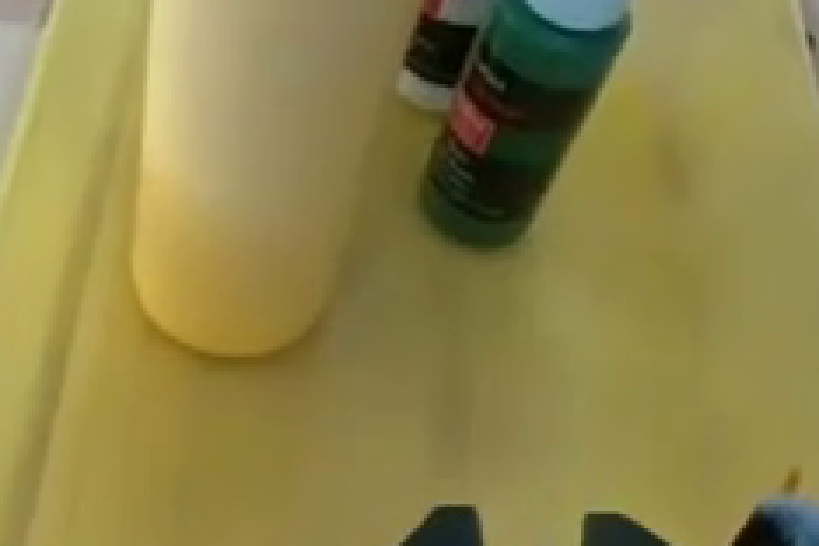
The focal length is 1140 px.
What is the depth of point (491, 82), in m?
0.275
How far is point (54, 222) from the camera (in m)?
0.287
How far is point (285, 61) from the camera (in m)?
0.199
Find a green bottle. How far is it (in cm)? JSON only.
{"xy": [523, 89], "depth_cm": 27.2}
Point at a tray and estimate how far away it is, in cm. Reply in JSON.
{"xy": [19, 502], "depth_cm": 24.9}
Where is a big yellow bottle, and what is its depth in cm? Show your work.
Location: (253, 43)
Opposite edges: (150, 36), (401, 58)
Apparent size = sqrt((401 - 150)**2 + (58 - 36)**2) = 252 px
Actual size ~ 4.7 cm
Distance = focal length * actual size / apparent size = 1140 * 4.7 / 252 = 21.3 cm
